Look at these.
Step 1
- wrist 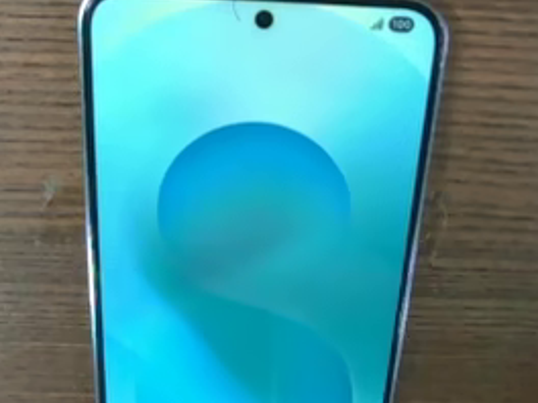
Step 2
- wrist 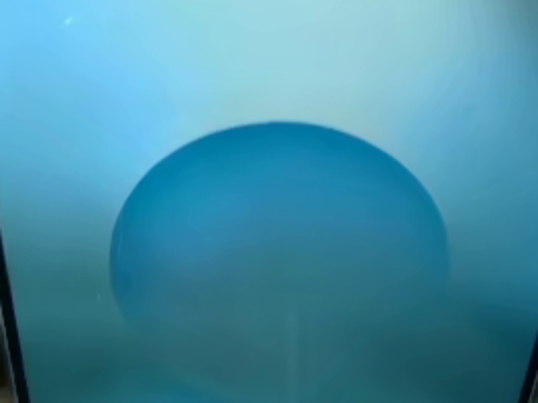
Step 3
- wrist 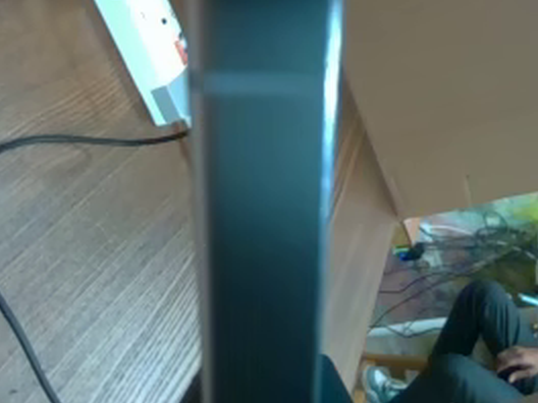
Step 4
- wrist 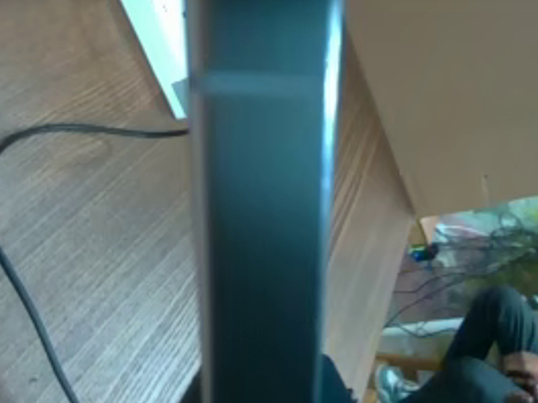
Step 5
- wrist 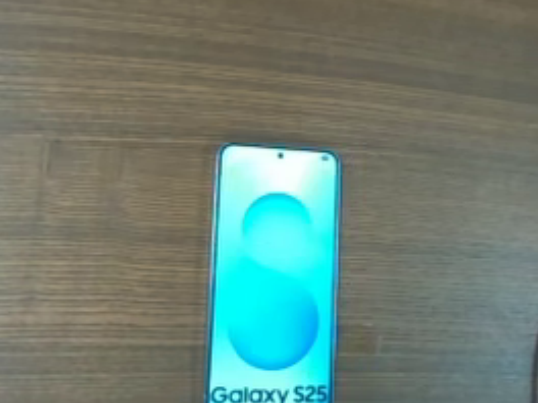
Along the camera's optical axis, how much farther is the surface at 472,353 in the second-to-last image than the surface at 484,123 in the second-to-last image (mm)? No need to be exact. 1033 millimeters
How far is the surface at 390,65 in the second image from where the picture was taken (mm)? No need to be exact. 69 millimeters
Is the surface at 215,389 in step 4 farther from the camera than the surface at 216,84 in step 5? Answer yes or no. no
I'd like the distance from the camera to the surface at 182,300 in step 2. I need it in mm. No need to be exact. 83 millimeters
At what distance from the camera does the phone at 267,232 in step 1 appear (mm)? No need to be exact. 143 millimeters
